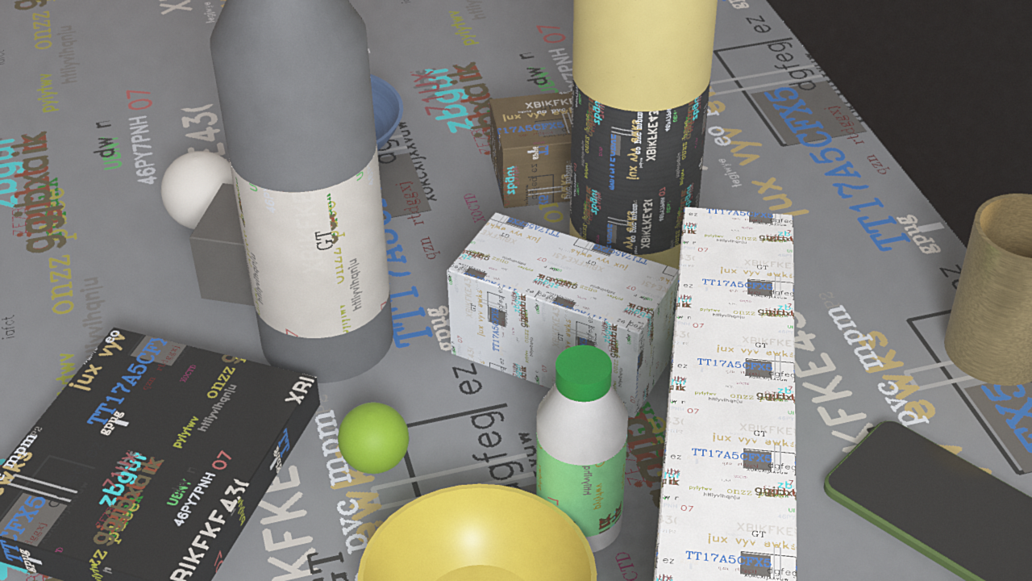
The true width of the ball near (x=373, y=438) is 4 cm.
